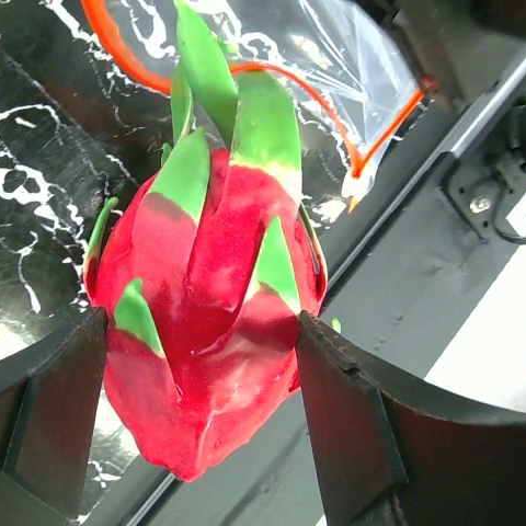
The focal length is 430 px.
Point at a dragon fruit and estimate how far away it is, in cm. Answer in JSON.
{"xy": [205, 274], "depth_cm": 13.9}
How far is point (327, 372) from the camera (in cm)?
10.8
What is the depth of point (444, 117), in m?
0.359
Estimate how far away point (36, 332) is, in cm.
27.0
